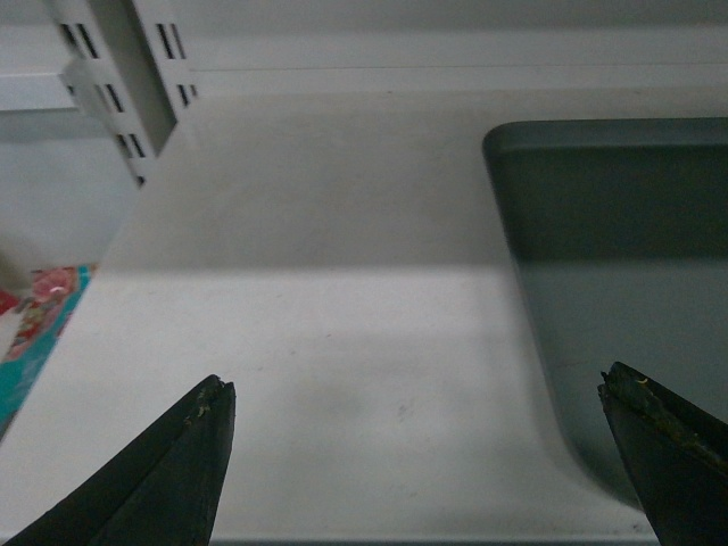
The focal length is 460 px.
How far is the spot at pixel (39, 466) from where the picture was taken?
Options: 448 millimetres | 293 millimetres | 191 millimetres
191 millimetres
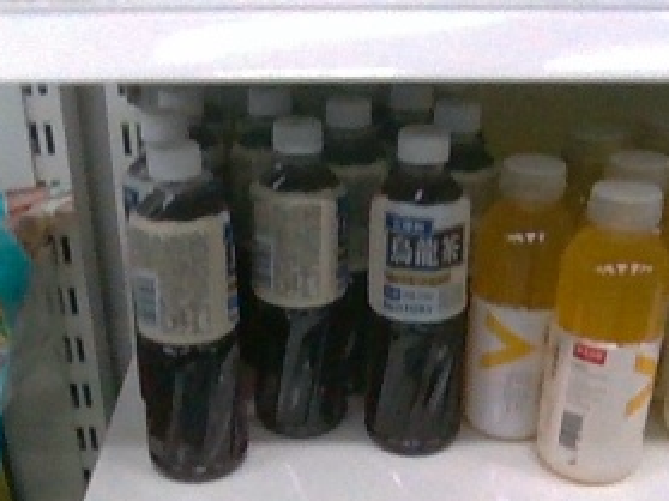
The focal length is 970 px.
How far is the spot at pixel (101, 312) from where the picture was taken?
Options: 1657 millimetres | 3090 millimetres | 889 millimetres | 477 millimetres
889 millimetres
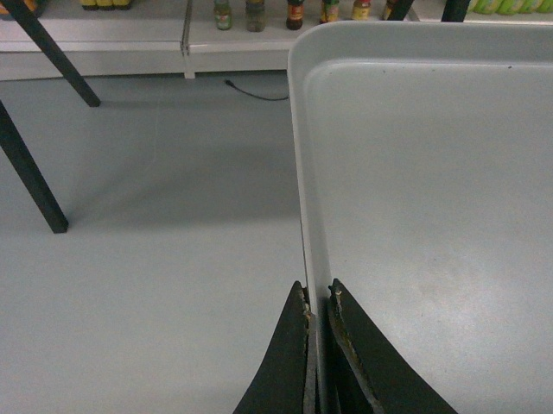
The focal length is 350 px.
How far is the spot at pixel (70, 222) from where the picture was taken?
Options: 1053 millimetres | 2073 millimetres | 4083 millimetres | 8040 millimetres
1053 millimetres
